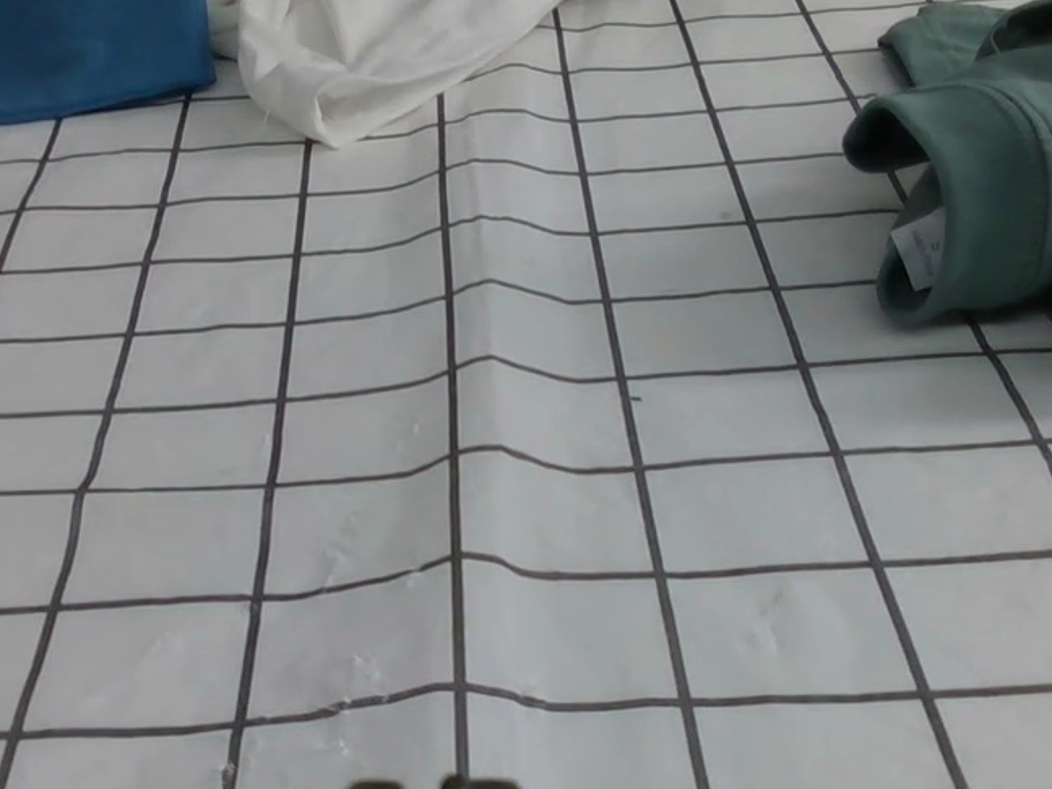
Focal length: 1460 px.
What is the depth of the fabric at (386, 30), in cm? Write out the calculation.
True span ≈ 10.8 cm
Opposite edges: (241, 30), (530, 30)
Span in the image = 530 - 241 = 289 px
Distance = focal length × true span / span in the image = 1460 × 10.8 / 289 = 54.6 cm
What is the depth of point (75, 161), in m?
0.521
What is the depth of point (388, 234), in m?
0.463
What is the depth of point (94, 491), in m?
0.370
